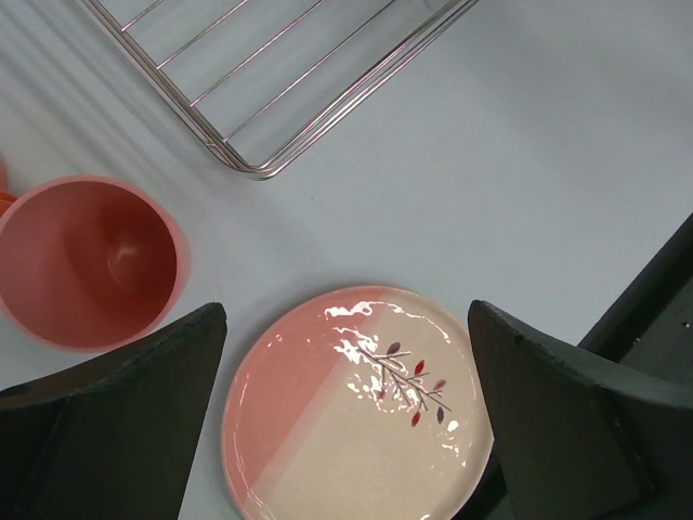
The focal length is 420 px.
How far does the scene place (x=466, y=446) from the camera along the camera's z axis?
335 mm

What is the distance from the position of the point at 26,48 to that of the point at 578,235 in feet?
1.401

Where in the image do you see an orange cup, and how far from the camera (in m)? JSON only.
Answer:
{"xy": [87, 260], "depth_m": 0.254}

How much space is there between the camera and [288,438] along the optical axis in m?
0.303

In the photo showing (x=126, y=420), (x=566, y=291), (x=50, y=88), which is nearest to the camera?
(x=126, y=420)

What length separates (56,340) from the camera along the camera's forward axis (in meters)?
0.184

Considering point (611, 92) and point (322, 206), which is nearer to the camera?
point (322, 206)

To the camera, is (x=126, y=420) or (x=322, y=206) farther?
(x=322, y=206)

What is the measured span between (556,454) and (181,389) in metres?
0.092

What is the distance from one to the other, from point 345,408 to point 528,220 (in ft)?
0.695

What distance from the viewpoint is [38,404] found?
0.065 meters

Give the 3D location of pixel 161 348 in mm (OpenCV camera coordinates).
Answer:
(-46, 21, 102)

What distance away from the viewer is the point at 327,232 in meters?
0.312

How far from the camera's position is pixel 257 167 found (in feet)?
0.979

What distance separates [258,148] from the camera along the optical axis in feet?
0.979

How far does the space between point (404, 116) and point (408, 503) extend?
0.297 metres

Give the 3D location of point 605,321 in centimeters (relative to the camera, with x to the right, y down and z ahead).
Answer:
(22.6, 5.1, 37.1)

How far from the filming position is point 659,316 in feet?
1.254
